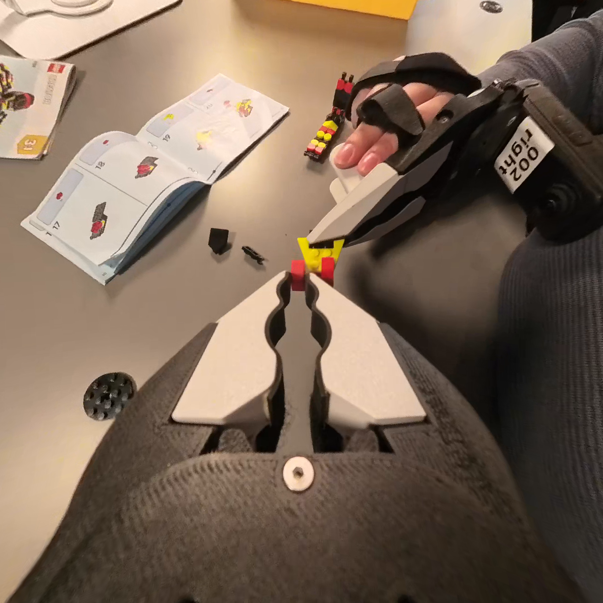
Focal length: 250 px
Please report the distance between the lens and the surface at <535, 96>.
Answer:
It's 6.6 inches away.
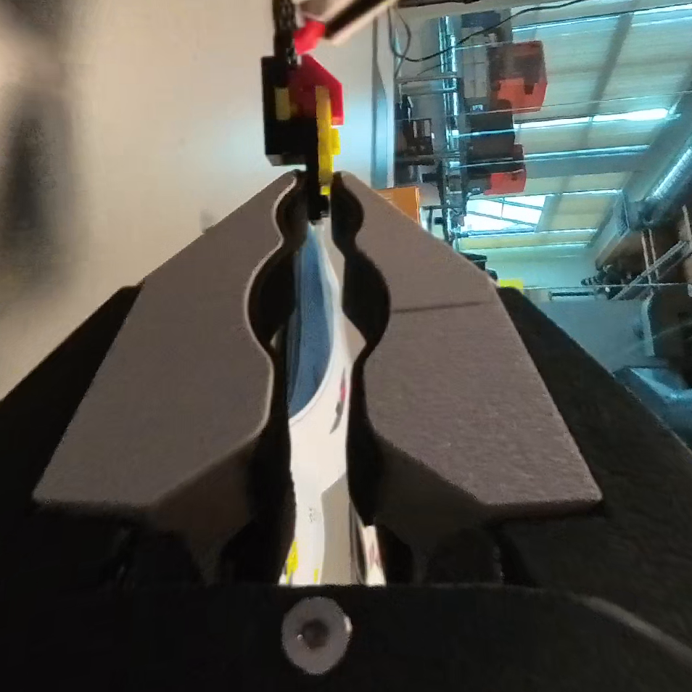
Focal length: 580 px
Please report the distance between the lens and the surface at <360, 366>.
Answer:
It's 3.3 inches away.
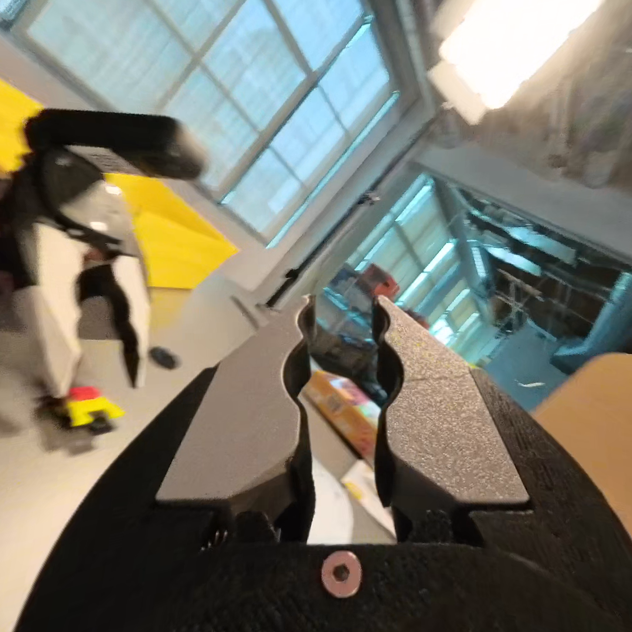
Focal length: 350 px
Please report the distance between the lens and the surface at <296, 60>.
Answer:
It's 117.8 inches away.
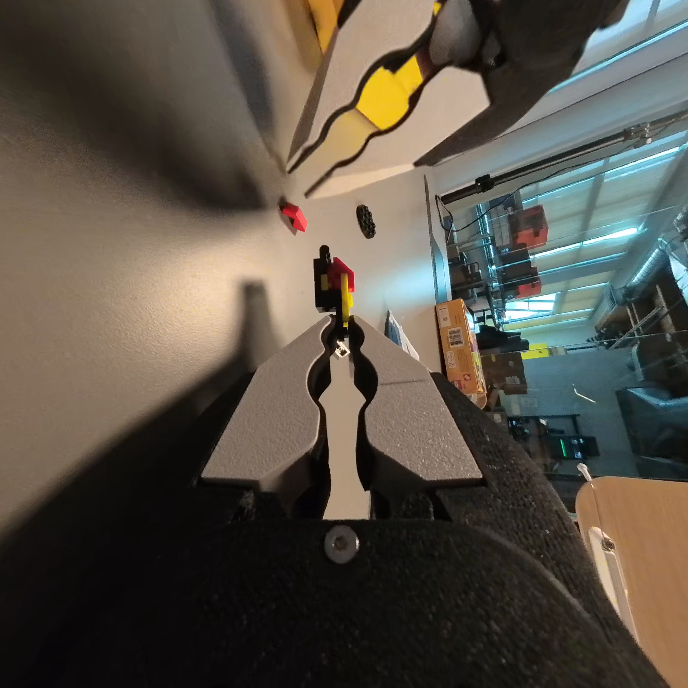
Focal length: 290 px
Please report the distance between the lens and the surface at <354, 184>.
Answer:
It's 6.5 inches away.
